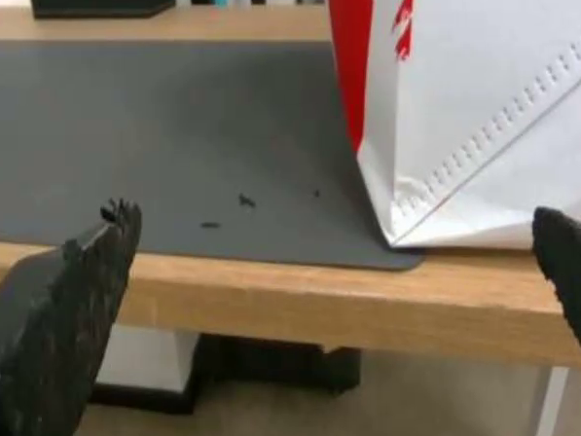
Which object has the greater depth, the point at (342, 223) or the point at (3, 6)? the point at (3, 6)
depth of the point at (245, 28)
In centimeters, please. approximately 67.6 cm
In three-dimensional space, how far apart are the point at (227, 420) and the point at (193, 386), in centimeters? approximately 12.0 cm
Does the point at (460, 319) appear deeper in the image than the point at (227, 420)? no
